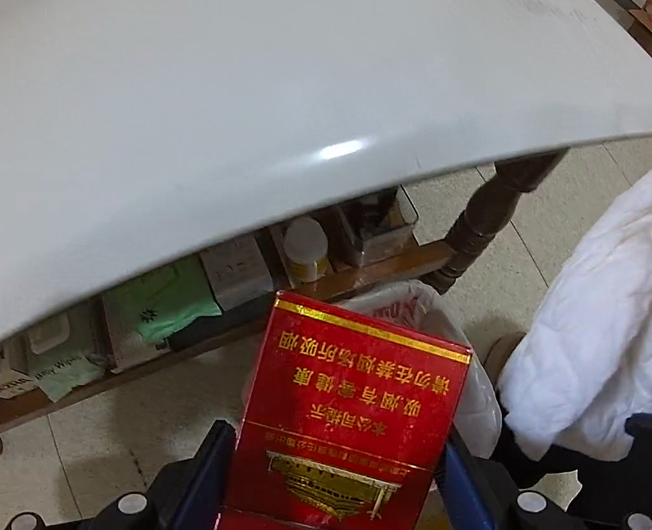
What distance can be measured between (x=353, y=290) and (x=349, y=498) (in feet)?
1.303

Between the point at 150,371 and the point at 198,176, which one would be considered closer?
the point at 198,176

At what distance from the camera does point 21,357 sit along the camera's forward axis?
355mm

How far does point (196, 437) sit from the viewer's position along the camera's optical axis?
0.559 meters

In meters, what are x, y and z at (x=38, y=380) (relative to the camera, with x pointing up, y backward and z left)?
(-0.122, -0.364, 0.345)

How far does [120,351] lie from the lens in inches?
16.48

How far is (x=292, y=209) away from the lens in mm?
140

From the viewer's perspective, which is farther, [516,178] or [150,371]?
[150,371]

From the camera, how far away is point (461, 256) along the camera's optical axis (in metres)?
0.514

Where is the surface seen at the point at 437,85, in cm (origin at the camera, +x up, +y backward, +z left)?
(8.2, -16.0, -4.9)

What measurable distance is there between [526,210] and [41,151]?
830mm

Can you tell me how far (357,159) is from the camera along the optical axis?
0.145 meters

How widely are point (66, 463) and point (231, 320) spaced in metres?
0.453

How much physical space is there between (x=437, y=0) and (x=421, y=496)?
25.3 centimetres

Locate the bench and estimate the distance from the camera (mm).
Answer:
(208, 105), 150 mm

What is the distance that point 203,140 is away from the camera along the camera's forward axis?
142 mm

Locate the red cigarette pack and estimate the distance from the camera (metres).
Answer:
(346, 459), 0.090 metres

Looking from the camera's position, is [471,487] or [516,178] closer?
[471,487]

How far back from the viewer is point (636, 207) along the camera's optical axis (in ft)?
0.410
